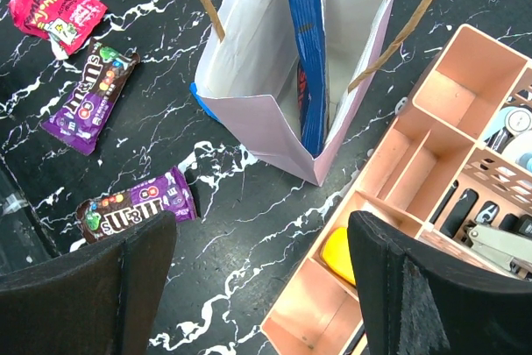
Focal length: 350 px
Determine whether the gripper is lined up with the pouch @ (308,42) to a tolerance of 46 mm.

Yes

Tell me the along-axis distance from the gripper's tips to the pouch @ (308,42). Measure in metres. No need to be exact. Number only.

0.11

